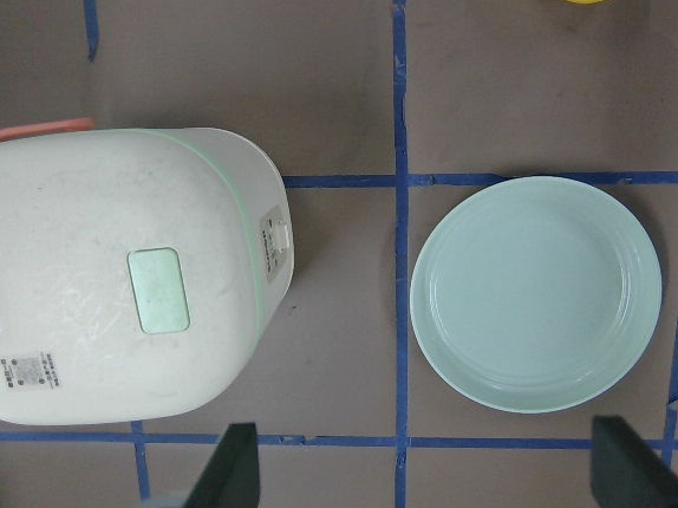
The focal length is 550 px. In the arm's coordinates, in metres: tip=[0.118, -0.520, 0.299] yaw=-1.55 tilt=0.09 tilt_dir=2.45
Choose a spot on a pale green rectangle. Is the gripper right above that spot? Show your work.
Pale green rectangle: pixel (158, 292)
Going straight down, the gripper lands at: (416, 244)
Offset right in the image ≈ -0.133 m
Offset up in the image ≈ 0.011 m (as if seen from straight overhead; perspective puts the point's pixel below the landing spot)
Image right, in the arm's axes = (cos(yaw), sin(yaw)) = (cos(-1.55), sin(-1.55)) = (0.021, -1.000)
Image up, in the arm's axes = (-sin(yaw), cos(yaw)) = (1.000, 0.021)
Move = offset right · image right + offset up · image up = -0.133 · (0.021, -1.000) + 0.011 · (1.000, 0.021) = (0.008, 0.133) m
New position = tip + move = (0.118, -0.520) + (0.008, 0.133) = (0.126, -0.387) m
Length of the move = √(0.008² + 0.133²) = 0.133 m
Lined up (within 0.02 m)? 0.133 ≥ 0.02, so no
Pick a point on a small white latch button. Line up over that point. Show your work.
Small white latch button: pixel (279, 239)
Going straight down, the gripper lands at: (416, 244)
Offset right in the image ≈ -0.095 m
Offset up in the image ≈ 0.021 m
Image right, in the arm's axes = (cos(yaw), sin(yaw)) = (cos(-1.55), sin(-1.55)) = (0.021, -1.000)
Image up, in the arm's axes = (-sin(yaw), cos(yaw)) = (1.000, 0.021)
Move = offset right · image right + offset up · image up = -0.095 · (0.021, -1.000) + 0.021 · (1.000, 0.021) = (0.019, 0.095) m
New position = tip + move = (0.118, -0.520) + (0.019, 0.095) = (0.137, -0.425) m
Length of the move = √(0.019² + 0.095²) = 0.097 m
Lined up before the move (within 0.02 m)? 0.097 ≥ 0.02, so no
